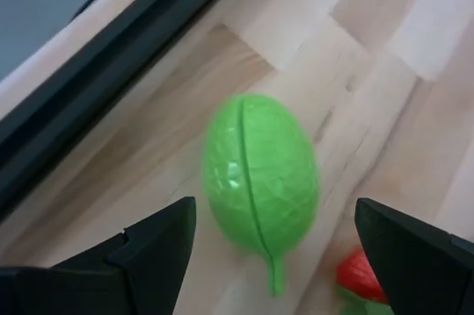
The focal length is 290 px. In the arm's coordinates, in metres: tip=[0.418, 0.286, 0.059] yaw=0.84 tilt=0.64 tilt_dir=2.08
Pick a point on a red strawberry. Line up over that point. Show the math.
Red strawberry: at (357, 280)
Spot straight below the gripper: (277, 209)
Error right in the image ≈ 0.046 m
Error up in the image ≈ -0.031 m
Image right, in the arm's axes = (cos(yaw), sin(yaw)) = (cos(0.84), sin(0.84)) = (0.667, 0.745)
Image up, in the arm's axes = (-sin(yaw), cos(yaw)) = (-0.745, 0.667)
Move = error right · image right + error up · image up = 0.046 · (0.667, 0.745) + (-0.031) · (-0.745, 0.667) = (0.054, 0.014) m
New position = tip + move = (0.418, 0.286) + (0.054, 0.014) = (0.472, 0.300) m
Distance to move = √(0.054² + 0.014²) = 0.056 m
Lined up before moving (within 0.02 m)? 0.056 ≥ 0.02, so no
